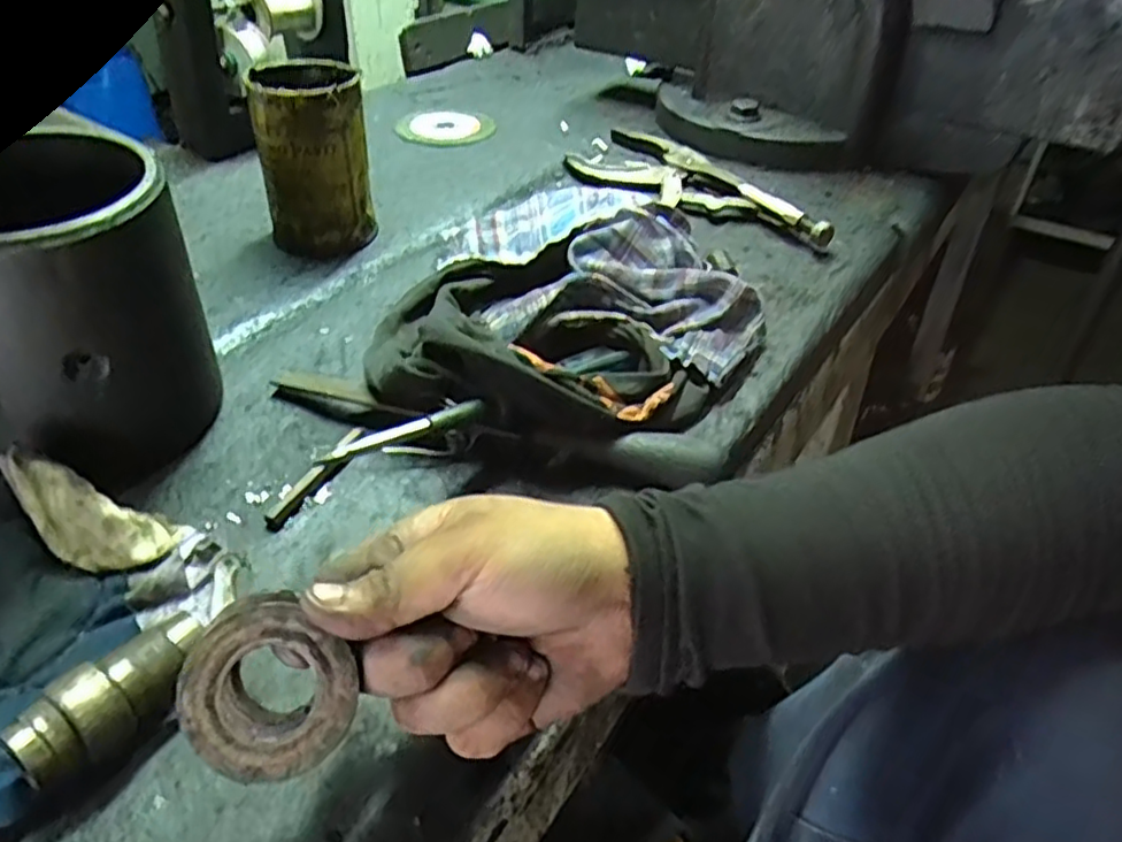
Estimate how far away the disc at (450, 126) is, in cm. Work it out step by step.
Edges: (395, 128), (494, 128)
Actual span ≈ 10.0 cm
Apparent span = 494 - 395 = 99 px
Focal length ≈ 760 px
Distance from the camera = focal length × actual span / apparent span = 760 × 10.0 / 99 = 76.8 cm
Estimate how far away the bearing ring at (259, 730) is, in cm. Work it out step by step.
Edges: (267, 592), (267, 782)
Actual span ≈ 5.8 cm
Apparent span = 782 - 592 = 190 px
Distance from the camera = focal length × actual span / apparent span = 760 × 5.8 / 190 = 23.2 cm
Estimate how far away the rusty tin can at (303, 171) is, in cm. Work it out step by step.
Edges: (300, 59), (322, 259)
Actual span ≈ 14.4 cm
Apparent span = √((322 - 300)² + (259 - 59)²) = 201 px
Distance from the camera = focal length × actual span / apparent span = 760 × 14.4 / 201 = 54.4 cm
